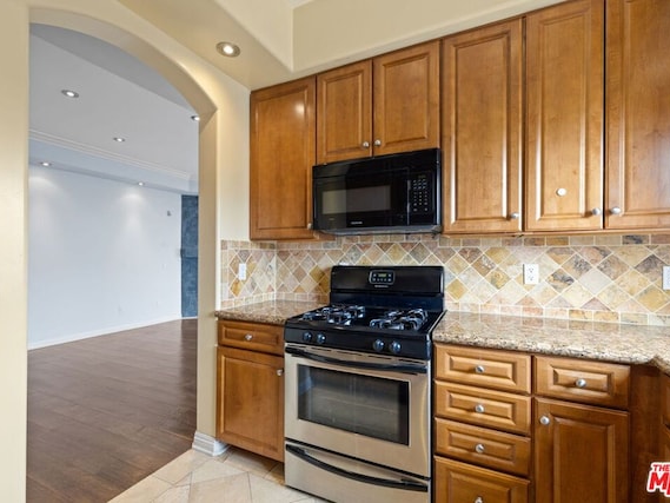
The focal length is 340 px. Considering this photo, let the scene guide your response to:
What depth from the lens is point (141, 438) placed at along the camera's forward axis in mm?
2404

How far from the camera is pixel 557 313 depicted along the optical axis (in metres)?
1.93

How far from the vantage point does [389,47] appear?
1.99 m

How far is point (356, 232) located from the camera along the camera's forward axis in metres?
2.28

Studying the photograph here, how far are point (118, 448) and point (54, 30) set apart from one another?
102 inches

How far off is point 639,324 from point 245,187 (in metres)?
2.42

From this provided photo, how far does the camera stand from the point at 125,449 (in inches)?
89.4

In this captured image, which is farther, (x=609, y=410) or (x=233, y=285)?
(x=233, y=285)

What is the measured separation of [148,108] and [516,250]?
3.48 meters

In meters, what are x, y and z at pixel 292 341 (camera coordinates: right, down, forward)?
(-0.23, 0.49, 1.87)

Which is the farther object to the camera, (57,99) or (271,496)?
(57,99)

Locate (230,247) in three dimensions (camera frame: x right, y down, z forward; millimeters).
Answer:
(-711, -24, 2314)

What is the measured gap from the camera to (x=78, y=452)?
87.9 inches

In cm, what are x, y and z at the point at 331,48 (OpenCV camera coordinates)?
(-2, -123, 209)

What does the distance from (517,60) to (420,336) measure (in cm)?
144

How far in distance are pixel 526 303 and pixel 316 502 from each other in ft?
5.21

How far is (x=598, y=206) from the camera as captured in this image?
1.59m

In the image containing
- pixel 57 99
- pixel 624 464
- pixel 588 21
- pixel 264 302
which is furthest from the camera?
pixel 57 99

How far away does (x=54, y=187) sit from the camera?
15.8 ft

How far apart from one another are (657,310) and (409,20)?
1.96 metres

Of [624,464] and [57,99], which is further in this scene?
[57,99]

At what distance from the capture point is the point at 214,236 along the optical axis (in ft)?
7.27

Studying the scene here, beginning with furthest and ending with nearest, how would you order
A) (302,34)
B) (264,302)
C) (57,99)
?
(57,99)
(264,302)
(302,34)
